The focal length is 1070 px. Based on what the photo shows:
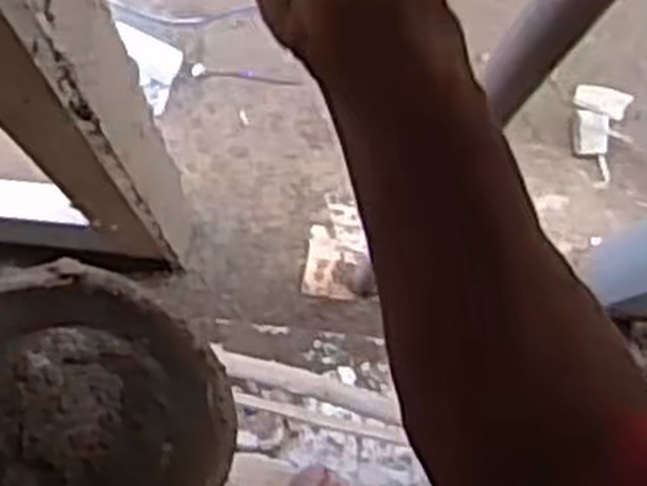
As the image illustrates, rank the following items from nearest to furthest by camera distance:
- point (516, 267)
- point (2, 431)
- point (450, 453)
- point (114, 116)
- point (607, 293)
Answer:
point (516, 267) → point (450, 453) → point (2, 431) → point (114, 116) → point (607, 293)

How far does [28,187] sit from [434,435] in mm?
1778

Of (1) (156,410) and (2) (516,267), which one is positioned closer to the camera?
(2) (516,267)

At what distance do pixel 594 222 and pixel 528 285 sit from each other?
2.345m

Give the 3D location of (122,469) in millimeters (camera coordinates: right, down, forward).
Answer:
(-161, 182, 841)

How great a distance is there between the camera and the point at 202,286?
250.6 centimetres

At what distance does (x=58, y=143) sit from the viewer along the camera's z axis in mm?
1377

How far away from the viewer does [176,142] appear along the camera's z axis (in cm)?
251.6

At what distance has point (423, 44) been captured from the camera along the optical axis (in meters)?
0.308

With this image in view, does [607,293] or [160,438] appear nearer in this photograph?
[160,438]

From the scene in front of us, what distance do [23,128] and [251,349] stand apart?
49.95 inches

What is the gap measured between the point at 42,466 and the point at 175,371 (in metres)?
0.128

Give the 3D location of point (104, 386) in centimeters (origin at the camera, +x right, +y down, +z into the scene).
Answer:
(-17.8, 11.7, 85.3)

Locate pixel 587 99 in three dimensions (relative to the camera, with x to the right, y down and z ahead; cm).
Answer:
(64.2, -35.2, 274.2)

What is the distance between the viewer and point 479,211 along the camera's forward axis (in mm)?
354

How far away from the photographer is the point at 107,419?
84.3 centimetres

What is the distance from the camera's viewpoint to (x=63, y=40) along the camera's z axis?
1.000 meters

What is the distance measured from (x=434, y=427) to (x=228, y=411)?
0.429 metres

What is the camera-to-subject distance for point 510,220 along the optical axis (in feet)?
1.181

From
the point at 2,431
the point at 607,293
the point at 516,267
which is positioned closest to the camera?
the point at 516,267

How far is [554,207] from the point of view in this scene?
2685mm

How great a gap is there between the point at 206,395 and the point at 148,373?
61 mm

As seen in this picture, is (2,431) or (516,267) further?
(2,431)
